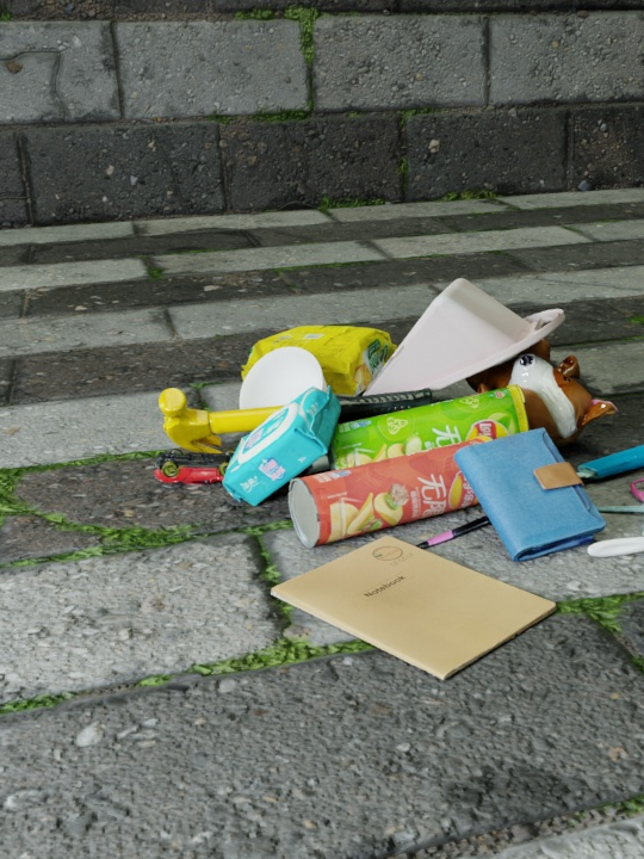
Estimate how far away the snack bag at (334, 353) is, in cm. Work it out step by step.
Edges: (255, 343), (381, 367)
True span ≈ 17.5 cm
Span in the image = √((381 - 255)² + (367 - 343)²) = 128 px
Focal length ≈ 1090 px
Depth = focal length · true span / span in the image = 1090 · 17.5 / 128 = 149.0 cm
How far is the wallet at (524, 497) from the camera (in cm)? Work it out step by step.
Edges: (498, 438), (565, 549)
True span ≈ 12.6 cm
Span in the image = √((565 - 498)² + (549 - 438)²) = 130 px
Depth = focal length · true span / span in the image = 1090 · 12.6 / 130 = 105.6 cm
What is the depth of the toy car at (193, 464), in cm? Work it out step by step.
Edges: (155, 462), (227, 466)
True span ≈ 7.9 cm
Span in the image = √((227 - 155)² + (466 - 462)²) = 72 px
Depth = focal length · true span / span in the image = 1090 · 7.9 / 72 = 119.6 cm
